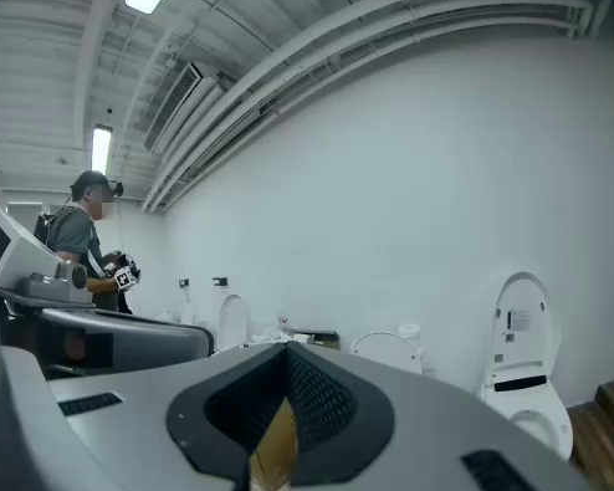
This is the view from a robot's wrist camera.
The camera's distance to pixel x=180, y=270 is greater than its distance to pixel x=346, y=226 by 1.48 m.
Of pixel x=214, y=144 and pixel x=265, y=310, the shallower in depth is pixel x=265, y=310.
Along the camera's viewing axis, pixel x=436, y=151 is 0.94 m out.
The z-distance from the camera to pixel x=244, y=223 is 1.82 m.
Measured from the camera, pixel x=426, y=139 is 0.97 m away.
